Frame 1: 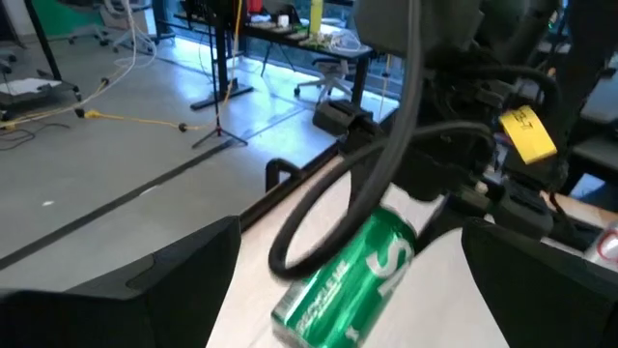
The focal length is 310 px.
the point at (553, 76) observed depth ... 0.41m
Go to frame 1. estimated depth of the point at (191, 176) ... 1.93m
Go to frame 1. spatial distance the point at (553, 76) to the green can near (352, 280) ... 0.41m
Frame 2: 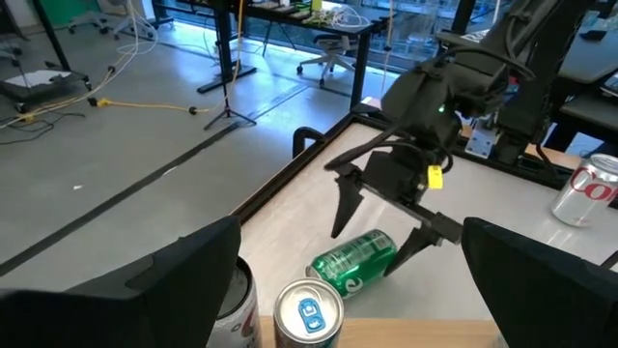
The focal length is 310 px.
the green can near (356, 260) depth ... 0.40m
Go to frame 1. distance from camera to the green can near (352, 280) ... 0.21m
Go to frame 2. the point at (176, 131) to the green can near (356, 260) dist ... 2.21m
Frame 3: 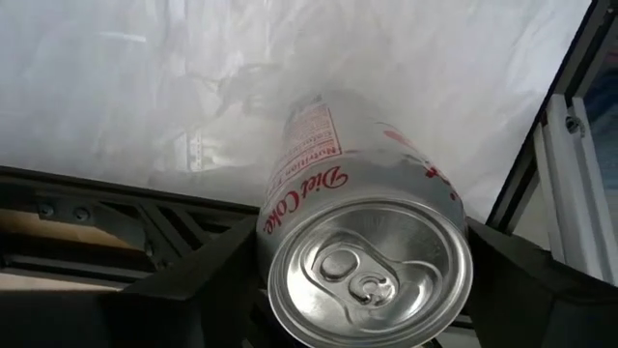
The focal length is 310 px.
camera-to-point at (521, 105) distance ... 0.19m
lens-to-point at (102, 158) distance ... 0.20m
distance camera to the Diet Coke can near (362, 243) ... 0.07m
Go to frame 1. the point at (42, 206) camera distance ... 1.62m
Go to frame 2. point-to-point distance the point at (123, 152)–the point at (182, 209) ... 0.76m
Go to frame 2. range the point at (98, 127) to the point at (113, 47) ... 1.82m
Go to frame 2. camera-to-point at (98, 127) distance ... 2.30m
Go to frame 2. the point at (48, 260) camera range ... 1.40m
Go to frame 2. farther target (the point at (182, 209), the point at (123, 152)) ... The point at (123, 152)
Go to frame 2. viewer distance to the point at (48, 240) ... 1.49m
